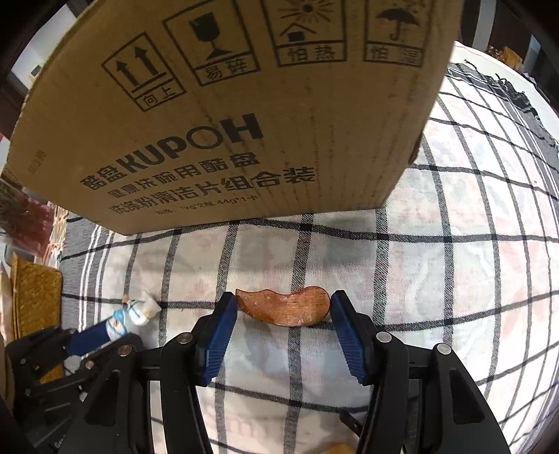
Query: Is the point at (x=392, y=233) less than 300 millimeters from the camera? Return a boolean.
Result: true
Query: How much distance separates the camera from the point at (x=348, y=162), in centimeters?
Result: 8.4 centimeters
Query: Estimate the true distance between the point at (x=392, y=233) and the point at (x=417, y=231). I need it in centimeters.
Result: 1.9 centimeters
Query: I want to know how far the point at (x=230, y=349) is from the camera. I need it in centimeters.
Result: 12.7 centimeters
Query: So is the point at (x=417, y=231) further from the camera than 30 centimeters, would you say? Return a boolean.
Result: false
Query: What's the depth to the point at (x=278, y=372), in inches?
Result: 4.6 inches
